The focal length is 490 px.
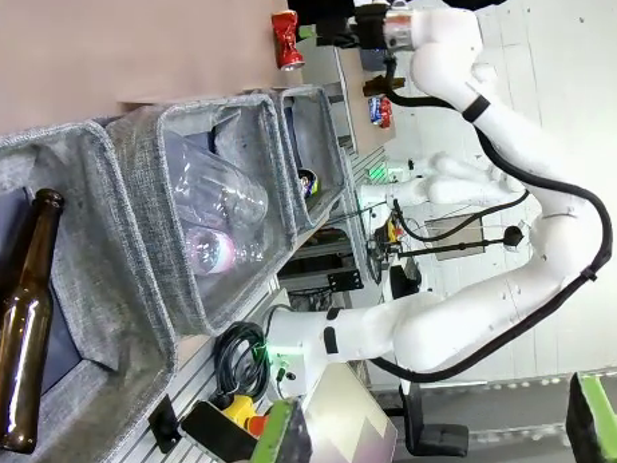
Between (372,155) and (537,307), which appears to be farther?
(372,155)

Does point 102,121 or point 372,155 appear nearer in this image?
point 102,121

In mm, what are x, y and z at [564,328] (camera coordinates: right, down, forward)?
(1968, 728, 3327)

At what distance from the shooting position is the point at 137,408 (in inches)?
13.62

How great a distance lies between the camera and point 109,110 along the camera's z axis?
472mm

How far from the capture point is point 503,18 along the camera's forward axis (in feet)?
9.680

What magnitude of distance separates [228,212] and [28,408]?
433 millimetres

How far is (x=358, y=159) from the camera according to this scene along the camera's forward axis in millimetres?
2113

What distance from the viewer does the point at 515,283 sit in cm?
83.9

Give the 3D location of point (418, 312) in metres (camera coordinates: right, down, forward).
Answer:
(0.214, 0.158, 0.923)

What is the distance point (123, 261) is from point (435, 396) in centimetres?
377.5

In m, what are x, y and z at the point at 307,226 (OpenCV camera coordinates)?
(-0.002, -0.008, 0.759)

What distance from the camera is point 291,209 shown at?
68.3 cm

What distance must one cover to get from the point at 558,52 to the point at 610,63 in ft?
1.292

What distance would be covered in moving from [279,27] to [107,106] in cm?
56.5

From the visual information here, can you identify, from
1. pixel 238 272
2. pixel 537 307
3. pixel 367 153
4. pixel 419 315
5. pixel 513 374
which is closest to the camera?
pixel 238 272

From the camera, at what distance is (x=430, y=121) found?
123.82 inches

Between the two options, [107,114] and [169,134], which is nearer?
[107,114]

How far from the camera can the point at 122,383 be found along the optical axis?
1.282 feet

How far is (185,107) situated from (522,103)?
3.160 metres

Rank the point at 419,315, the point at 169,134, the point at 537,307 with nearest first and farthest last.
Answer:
1. the point at 169,134
2. the point at 537,307
3. the point at 419,315

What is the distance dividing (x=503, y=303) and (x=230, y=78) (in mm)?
623

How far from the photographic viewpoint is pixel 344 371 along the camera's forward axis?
1259 mm
